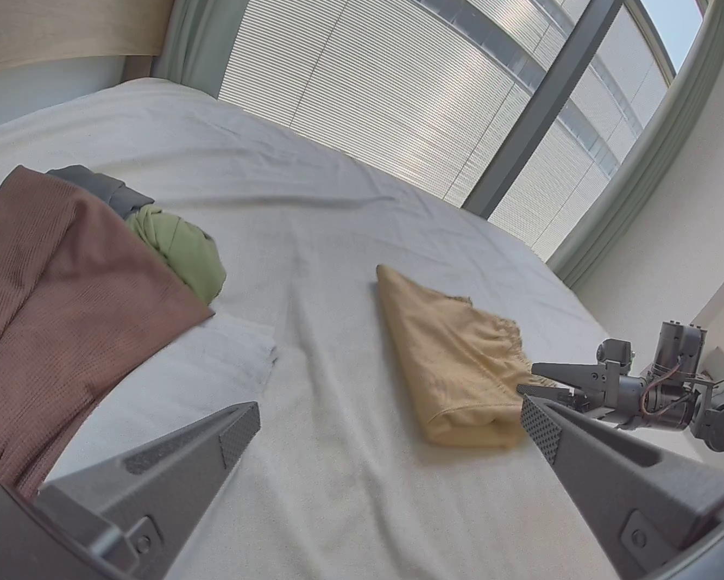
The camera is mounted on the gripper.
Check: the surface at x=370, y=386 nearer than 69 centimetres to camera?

yes

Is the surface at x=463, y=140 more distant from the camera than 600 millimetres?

yes

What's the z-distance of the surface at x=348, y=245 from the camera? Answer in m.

0.474

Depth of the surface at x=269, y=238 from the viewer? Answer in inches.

15.4

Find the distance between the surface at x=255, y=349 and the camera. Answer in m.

0.234

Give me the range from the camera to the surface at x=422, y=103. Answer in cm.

103.6

